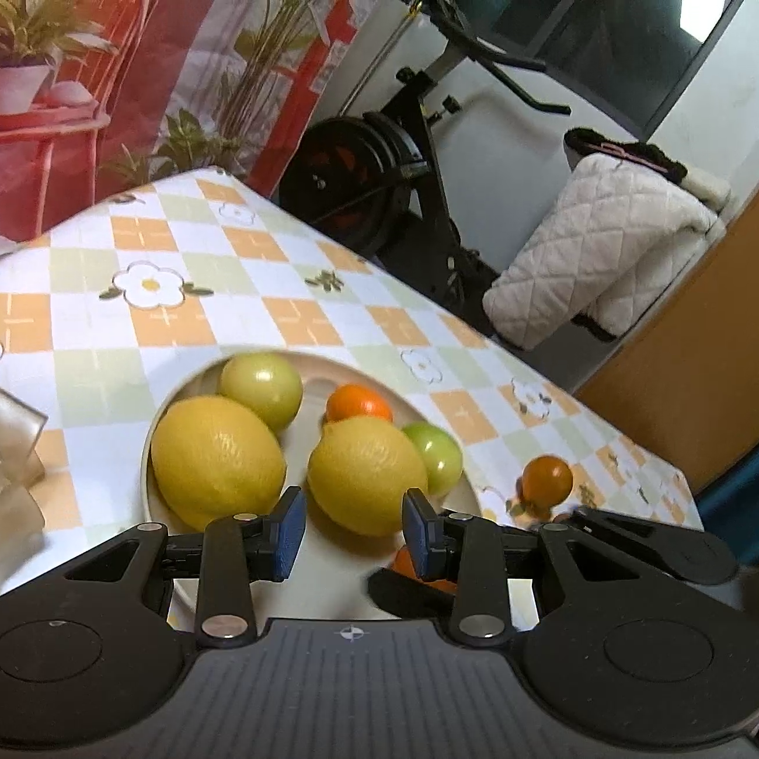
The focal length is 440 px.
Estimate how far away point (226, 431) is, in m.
0.171
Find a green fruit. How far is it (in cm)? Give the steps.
Location: (264, 383)
Opposite edges: (228, 360), (298, 408)
Span in pixels = √((298 − 228)² + (408 − 360)²) = 85 px
Actual span ≈ 4.5 cm
Distance from the camera = focal length × actual span ÷ span in pixels = 440 × 4.5 ÷ 85 = 23.3 cm
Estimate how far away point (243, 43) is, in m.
0.620
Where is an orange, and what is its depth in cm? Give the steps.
Location: (348, 401)
Opposite edges: (327, 403), (386, 403)
Span in pixels = 386 − 327 = 59 px
Actual span ≈ 3.6 cm
Distance from the camera = focal length × actual span ÷ span in pixels = 440 × 3.6 ÷ 59 = 26.8 cm
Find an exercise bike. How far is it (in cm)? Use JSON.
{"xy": [351, 175], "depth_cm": 114.8}
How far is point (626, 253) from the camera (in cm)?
68.1
